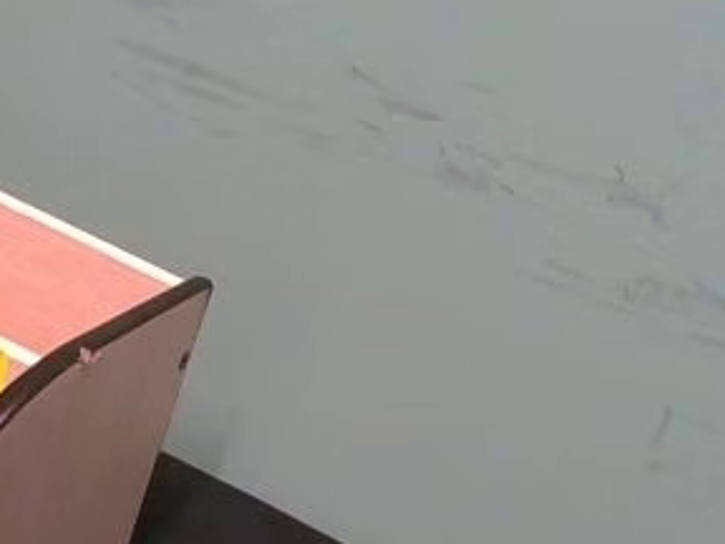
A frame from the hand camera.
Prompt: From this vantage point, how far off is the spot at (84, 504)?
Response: Roughly 0.248 metres.

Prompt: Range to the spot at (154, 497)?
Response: Close to 0.390 metres.

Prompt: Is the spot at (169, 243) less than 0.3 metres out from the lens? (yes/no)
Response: no

